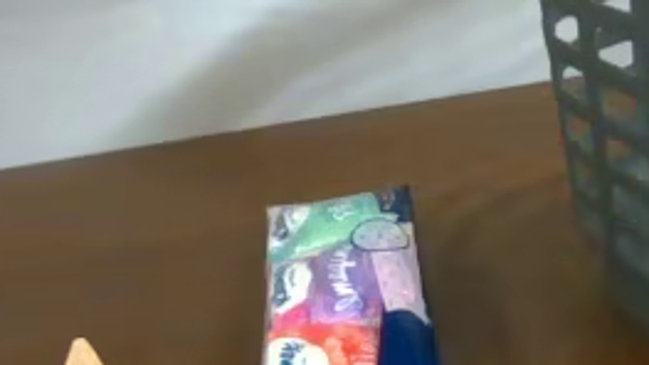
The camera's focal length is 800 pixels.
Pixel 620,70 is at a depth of 28 centimeters.
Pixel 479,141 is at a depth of 55 centimeters.
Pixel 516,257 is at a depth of 42 centimeters.
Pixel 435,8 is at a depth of 59 centimeters.
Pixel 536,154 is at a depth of 52 centimeters.
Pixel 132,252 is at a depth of 51 centimeters.
